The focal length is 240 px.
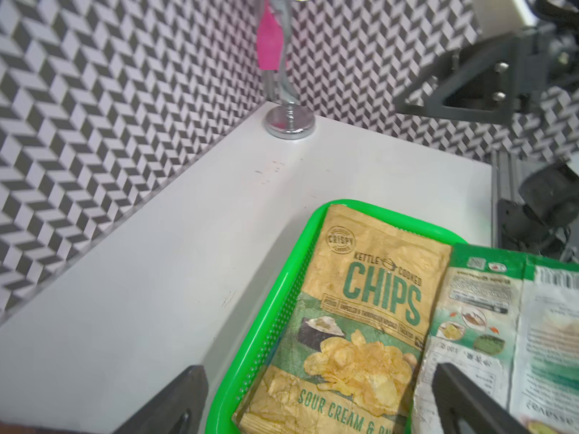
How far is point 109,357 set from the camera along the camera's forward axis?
36.8cm

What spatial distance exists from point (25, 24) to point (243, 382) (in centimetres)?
50.7

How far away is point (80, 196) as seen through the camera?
468 millimetres

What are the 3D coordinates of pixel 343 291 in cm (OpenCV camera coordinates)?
(7.2, 9.1, 30.8)

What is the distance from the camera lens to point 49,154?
1.363 feet

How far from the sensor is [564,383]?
0.660 ft

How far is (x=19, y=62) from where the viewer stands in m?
0.364

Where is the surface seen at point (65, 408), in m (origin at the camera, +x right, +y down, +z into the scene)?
(-0.292, 0.234, 0.328)

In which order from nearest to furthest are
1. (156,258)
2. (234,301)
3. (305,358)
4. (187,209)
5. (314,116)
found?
(305,358), (234,301), (156,258), (187,209), (314,116)

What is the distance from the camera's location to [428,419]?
0.228 metres

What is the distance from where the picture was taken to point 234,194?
1.842 feet

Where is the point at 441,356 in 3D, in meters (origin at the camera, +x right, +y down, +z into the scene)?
(0.173, 0.148, 0.257)

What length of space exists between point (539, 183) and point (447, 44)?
0.372 m

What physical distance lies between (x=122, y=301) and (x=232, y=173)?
32.8 cm

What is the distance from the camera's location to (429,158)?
0.613 metres

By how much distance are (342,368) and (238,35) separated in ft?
2.444

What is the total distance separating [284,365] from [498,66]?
0.339 m

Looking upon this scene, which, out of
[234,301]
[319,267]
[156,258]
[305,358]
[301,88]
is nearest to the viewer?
[305,358]

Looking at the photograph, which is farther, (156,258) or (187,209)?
(187,209)

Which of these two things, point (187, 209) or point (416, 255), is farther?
point (187, 209)

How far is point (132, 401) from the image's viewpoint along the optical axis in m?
0.330

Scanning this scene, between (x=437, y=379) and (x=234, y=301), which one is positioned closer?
(x=437, y=379)

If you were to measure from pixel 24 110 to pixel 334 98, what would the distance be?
0.670m
